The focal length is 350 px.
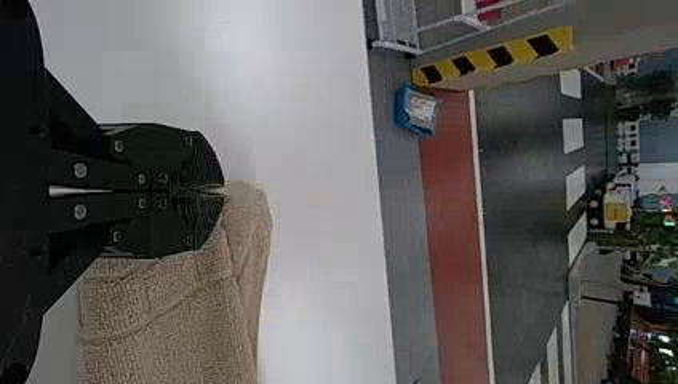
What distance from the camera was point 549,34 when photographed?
154.0 cm

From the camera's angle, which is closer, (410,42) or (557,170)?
(410,42)

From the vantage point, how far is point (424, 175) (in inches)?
85.18

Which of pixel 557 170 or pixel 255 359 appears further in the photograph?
pixel 557 170

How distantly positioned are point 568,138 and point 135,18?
22.794 ft

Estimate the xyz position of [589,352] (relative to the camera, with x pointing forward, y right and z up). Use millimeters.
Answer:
(6675, 4871, -3163)

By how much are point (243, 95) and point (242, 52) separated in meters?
0.038

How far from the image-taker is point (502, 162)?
3297 millimetres

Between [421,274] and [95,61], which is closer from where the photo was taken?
[95,61]

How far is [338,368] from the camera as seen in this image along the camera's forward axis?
0.381m

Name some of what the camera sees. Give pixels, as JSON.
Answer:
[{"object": "towel", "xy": [168, 319]}]

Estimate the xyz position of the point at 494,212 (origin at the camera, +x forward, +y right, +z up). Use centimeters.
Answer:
(312.3, 140.8, -19.4)

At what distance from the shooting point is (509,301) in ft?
11.132

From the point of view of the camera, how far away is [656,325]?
10230mm

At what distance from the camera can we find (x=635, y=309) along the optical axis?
10584 millimetres

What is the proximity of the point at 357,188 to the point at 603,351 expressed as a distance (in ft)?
34.730

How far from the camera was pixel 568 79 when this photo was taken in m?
5.915

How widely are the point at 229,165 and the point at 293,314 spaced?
0.157m
